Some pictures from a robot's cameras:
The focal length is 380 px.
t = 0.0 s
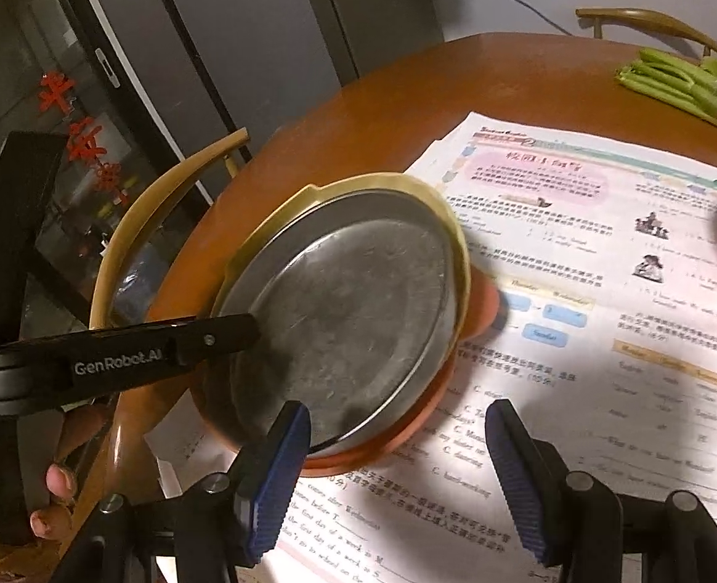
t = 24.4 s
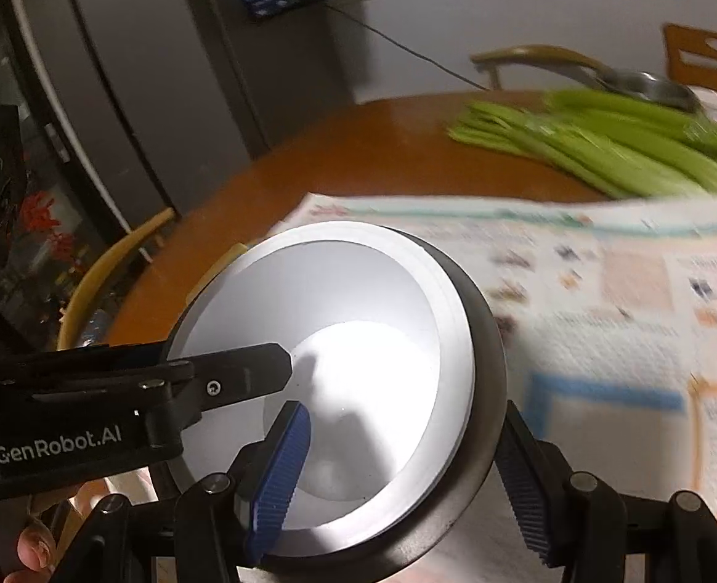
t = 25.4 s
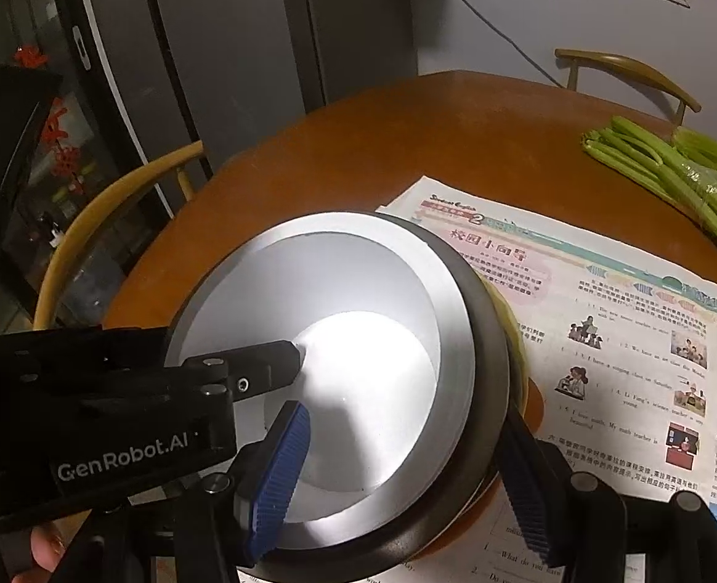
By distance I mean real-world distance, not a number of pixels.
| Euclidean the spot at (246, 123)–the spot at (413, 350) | 986mm |
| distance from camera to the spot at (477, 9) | 961mm |
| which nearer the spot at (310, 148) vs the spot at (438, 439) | the spot at (438, 439) |
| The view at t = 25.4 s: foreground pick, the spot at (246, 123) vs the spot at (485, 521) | the spot at (485, 521) |
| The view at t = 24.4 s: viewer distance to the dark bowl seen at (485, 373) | 97mm |
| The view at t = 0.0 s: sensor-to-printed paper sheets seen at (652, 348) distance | 140mm |
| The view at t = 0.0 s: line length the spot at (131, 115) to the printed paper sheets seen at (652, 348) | 1782mm |
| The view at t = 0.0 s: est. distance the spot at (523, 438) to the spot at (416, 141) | 297mm |
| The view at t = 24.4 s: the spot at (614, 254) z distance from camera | 260mm |
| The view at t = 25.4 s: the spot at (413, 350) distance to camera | 143mm |
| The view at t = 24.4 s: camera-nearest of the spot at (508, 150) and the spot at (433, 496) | the spot at (433, 496) |
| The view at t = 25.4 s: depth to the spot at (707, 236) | 251mm |
